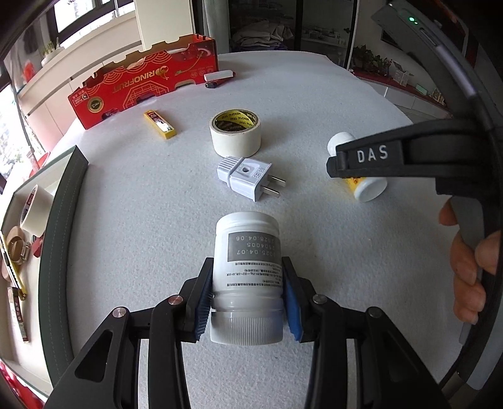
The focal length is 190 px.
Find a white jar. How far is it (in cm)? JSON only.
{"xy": [247, 304], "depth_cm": 8.1}
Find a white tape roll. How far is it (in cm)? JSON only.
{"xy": [243, 138], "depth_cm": 15.9}
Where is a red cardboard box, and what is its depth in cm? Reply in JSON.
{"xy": [154, 71], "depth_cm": 23.8}
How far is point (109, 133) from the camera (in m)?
0.232
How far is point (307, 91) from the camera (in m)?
0.268
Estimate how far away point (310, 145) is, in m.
0.189
